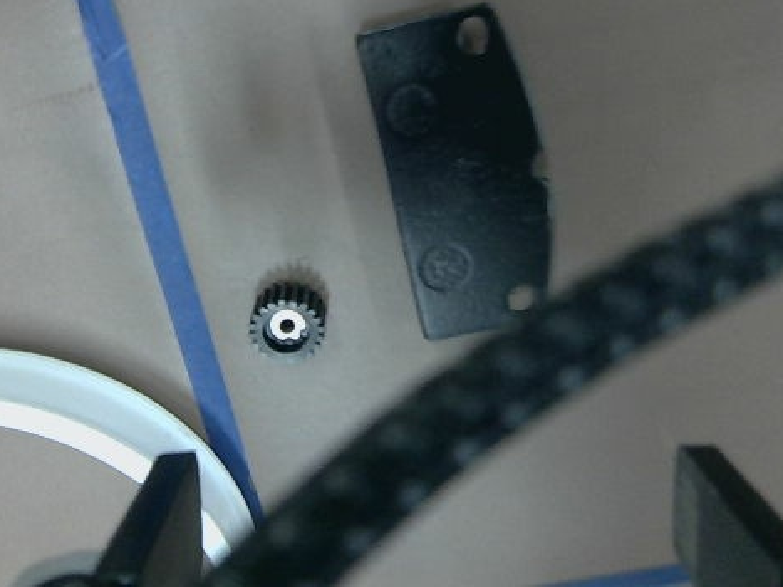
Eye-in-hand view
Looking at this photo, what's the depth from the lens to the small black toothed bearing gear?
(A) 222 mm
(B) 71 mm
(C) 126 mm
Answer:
(A)
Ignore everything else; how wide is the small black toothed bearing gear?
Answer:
21 mm
